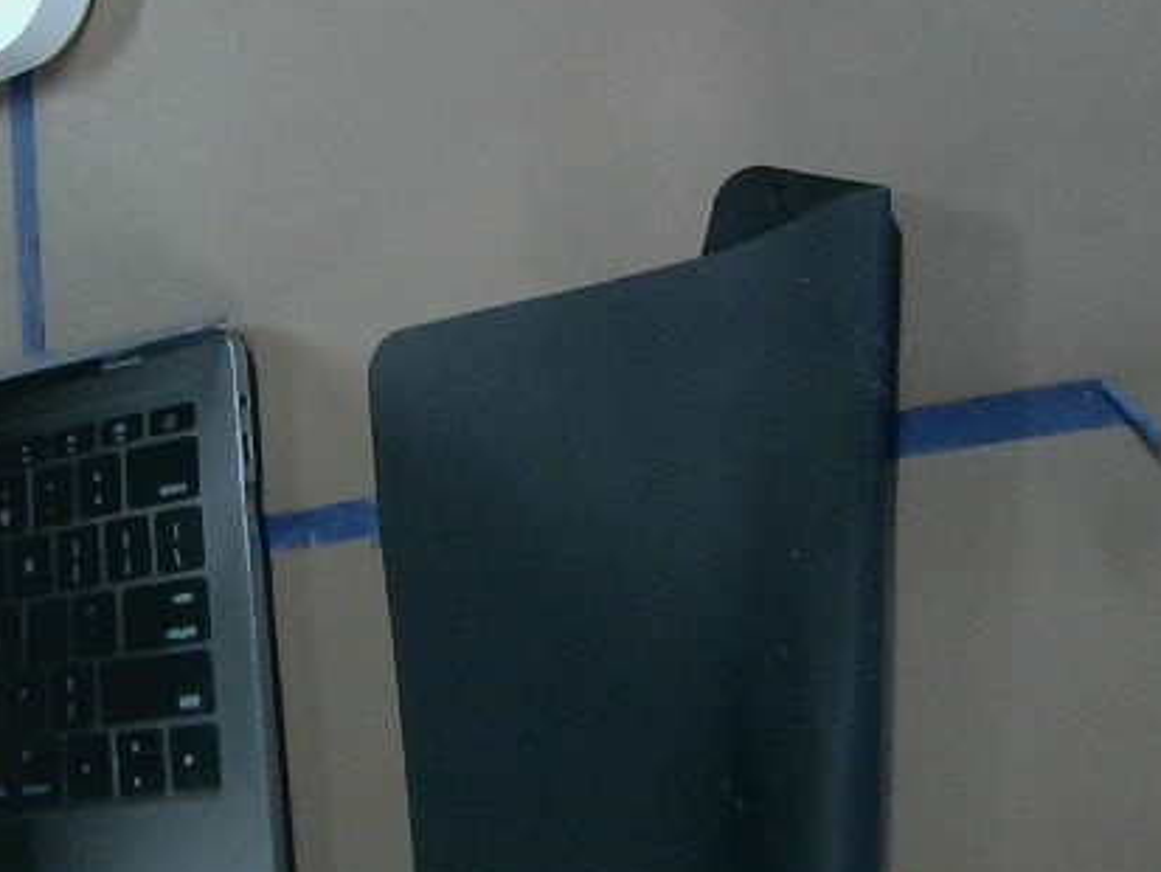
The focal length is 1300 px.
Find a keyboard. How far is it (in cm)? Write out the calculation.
Position in the image: (26, 600)
Endpoints: (7, 438), (34, 805)
Size in the image = √((34 - 7)² + (805 - 438)²) = 368 px
Physical size ≈ 10.2 cm
Depth = focal length × physical size / size in the image = 1300 × 10.2 / 368 = 36.0 cm
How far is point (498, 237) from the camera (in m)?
0.323
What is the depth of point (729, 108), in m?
0.300
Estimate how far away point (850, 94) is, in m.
0.288
